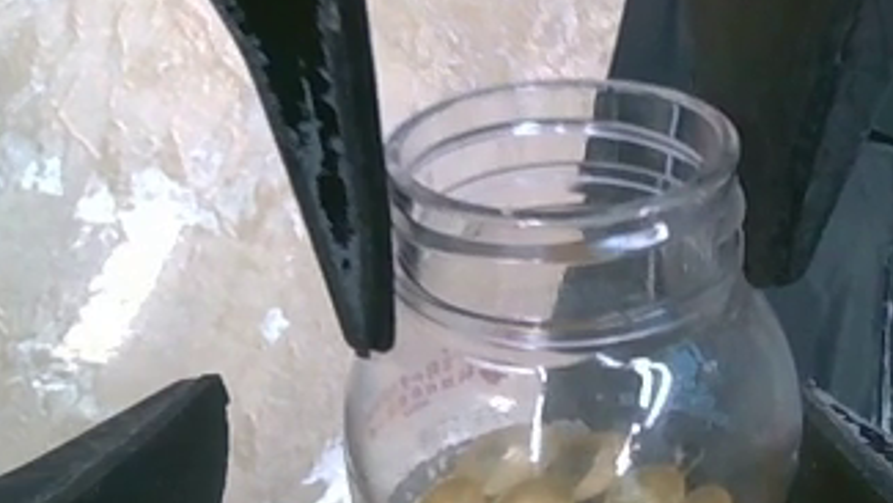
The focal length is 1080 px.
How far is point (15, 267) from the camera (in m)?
0.259
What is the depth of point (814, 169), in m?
0.093
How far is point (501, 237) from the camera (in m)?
0.095
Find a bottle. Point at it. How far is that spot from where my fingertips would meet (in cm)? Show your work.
Where the fingertips would meet: at (499, 416), depth ≈ 14.8 cm
Bottle: at (575, 424), depth ≈ 10.1 cm
Forward = object depth - fingertip depth = 10.1 - 14.8 = -4.7 cm
Right of the fingertips ≈ 1.0 cm
Down from the fingertips ≈ -0.7 cm
Distance = √(forward² + right² + down²) = √((-4.7)² + 1.0² + (-0.7)²) = 4.9 cm
